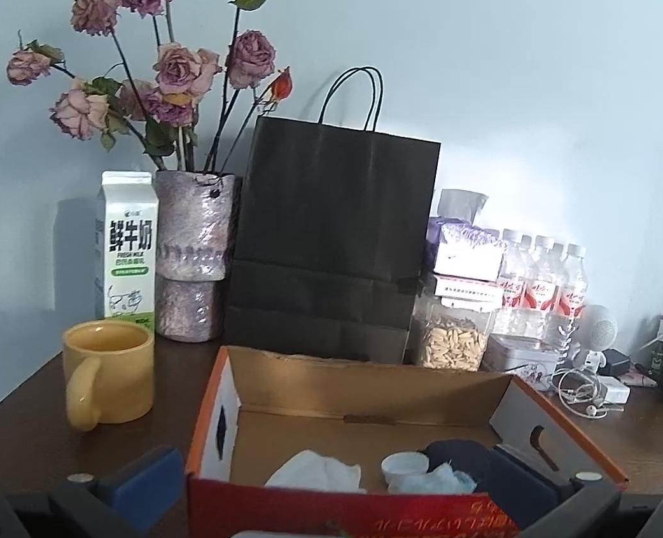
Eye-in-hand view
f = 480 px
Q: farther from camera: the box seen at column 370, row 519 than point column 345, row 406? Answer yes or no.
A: No.
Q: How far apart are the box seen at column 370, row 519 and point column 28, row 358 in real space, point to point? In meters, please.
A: 0.787
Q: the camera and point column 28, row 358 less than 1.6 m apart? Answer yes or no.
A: Yes.
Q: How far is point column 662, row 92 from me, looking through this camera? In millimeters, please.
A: 718
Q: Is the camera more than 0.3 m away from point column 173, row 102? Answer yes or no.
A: Yes.
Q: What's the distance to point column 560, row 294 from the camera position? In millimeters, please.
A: 731
